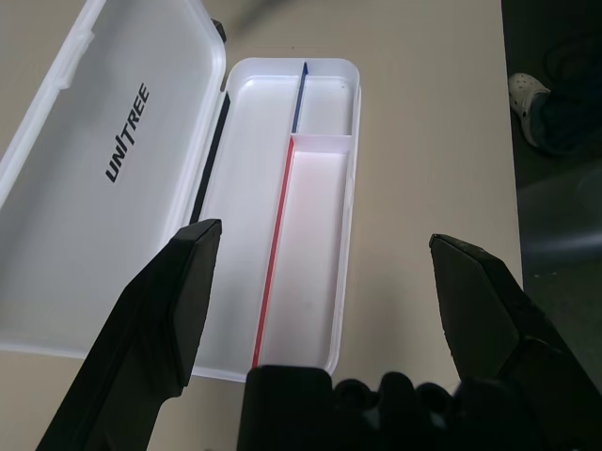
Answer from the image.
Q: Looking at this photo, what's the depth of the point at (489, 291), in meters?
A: 0.086 meters.
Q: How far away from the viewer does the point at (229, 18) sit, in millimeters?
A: 292 millimeters.
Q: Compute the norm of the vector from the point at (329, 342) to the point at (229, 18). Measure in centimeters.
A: 25.9 centimeters.
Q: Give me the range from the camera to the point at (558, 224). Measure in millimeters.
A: 358 millimeters.
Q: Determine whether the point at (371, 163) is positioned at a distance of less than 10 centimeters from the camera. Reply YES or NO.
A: NO.
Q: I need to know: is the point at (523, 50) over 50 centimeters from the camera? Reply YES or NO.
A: YES.
